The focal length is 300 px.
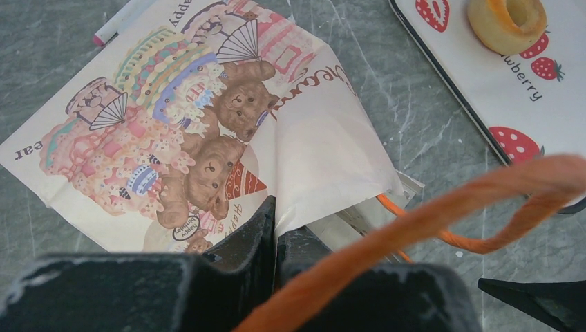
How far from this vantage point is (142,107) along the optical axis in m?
0.307

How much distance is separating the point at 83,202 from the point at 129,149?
0.071 meters

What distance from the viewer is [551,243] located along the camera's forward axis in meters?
0.334

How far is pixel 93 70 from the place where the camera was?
0.333 meters

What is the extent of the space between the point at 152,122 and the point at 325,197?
0.788 feet

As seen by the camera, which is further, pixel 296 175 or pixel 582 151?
pixel 582 151

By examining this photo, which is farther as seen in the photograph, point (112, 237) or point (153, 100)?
point (153, 100)

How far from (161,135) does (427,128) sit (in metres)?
0.297

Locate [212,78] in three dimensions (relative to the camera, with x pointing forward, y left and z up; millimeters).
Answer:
(289, 77, 87)

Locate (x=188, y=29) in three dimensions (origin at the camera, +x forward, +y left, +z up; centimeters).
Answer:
(32.2, 11.2, 15.0)

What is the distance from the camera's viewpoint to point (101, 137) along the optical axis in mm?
307

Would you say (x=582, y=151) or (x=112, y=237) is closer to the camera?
(x=112, y=237)

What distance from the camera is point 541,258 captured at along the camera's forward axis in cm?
33.0

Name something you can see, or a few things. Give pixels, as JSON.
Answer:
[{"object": "ring-shaped bagel", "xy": [506, 21]}]

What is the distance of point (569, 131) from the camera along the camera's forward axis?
0.364 metres

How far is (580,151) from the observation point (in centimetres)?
35.9

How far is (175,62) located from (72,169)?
0.153 metres

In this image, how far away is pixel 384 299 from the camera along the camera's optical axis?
3.1 cm
